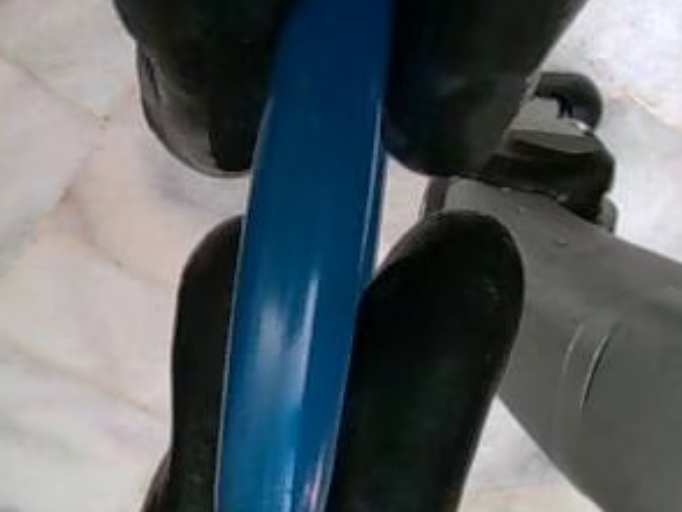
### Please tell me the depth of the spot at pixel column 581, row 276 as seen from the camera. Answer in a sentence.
Its depth is about 0.348 m.

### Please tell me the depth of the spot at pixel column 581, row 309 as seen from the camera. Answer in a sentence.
Its depth is about 0.332 m.

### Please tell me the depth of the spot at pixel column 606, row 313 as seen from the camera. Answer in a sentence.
Its depth is about 0.321 m.

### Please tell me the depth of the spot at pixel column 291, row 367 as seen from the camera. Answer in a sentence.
Its depth is about 0.071 m.

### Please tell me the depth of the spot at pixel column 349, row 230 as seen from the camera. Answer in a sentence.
Its depth is about 0.070 m.

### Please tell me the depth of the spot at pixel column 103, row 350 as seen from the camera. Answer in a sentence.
Its depth is about 0.938 m.

